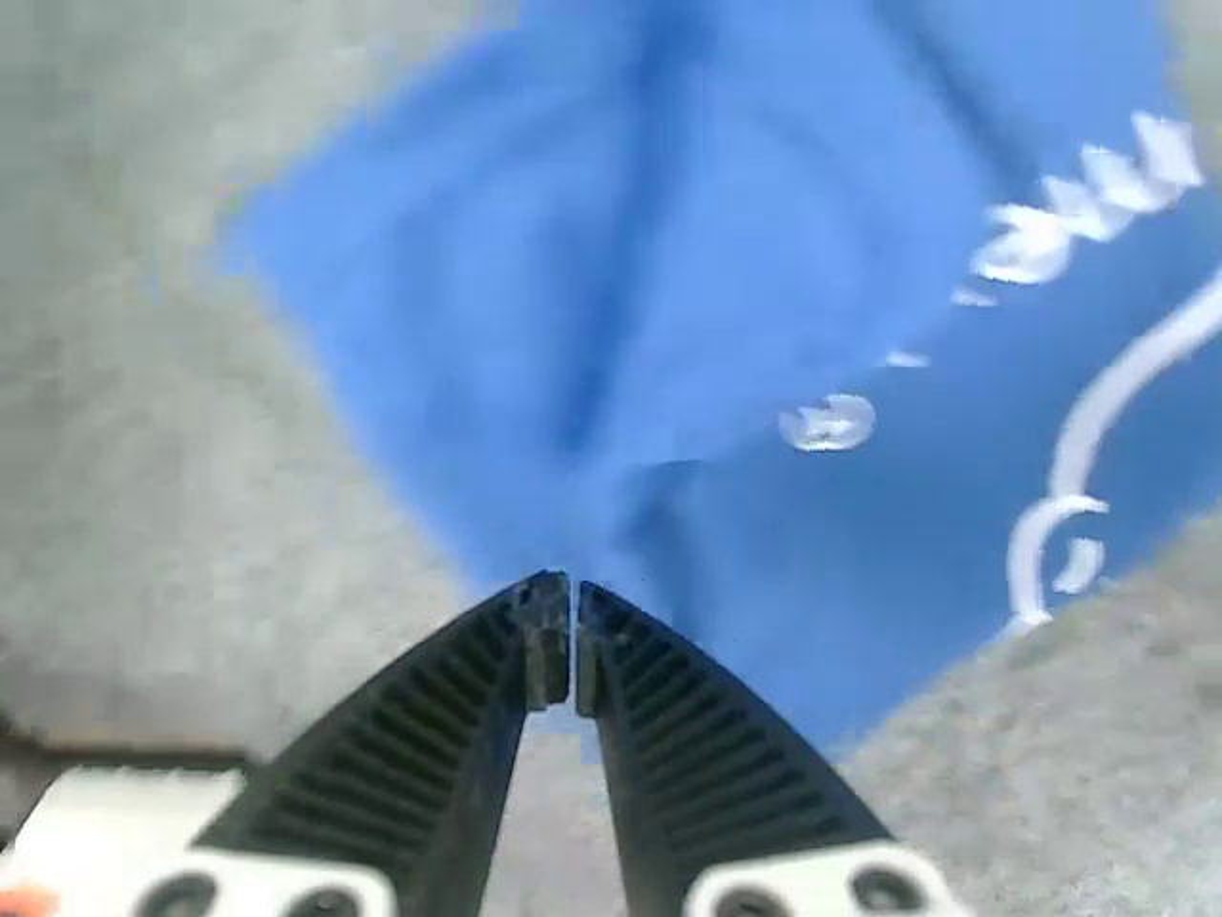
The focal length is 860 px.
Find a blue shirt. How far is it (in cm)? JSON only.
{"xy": [764, 344], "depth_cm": 18.0}
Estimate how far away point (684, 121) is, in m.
0.16
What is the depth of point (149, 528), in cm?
21.2
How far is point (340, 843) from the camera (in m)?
0.08
